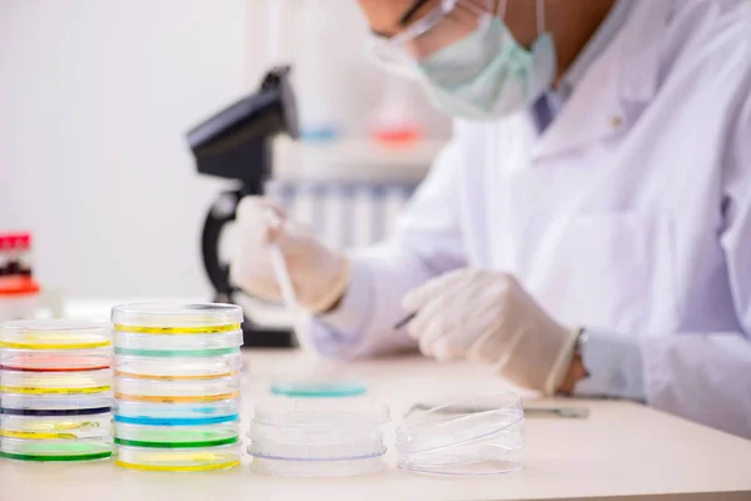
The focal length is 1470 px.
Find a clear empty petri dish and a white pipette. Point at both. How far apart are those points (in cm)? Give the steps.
Clear empty petri dish: at (318, 437), depth: about 103.9 cm
White pipette: at (282, 271), depth: about 153.0 cm
Gap across the image: about 12.5 cm
Depth gap = 153.0 - 103.9 = 49.1 cm
Straight-line distance = sqrt(gap across the image^2 + depth gap^2) = sqrt(12.5^2 + 49.1^2) = 50.7 cm
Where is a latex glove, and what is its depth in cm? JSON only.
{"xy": [491, 327], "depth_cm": 136.6}
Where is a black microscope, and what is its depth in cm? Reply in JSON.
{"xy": [249, 169], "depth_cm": 165.5}
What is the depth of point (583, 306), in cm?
157.6
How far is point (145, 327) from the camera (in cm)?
102.8
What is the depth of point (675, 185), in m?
1.50
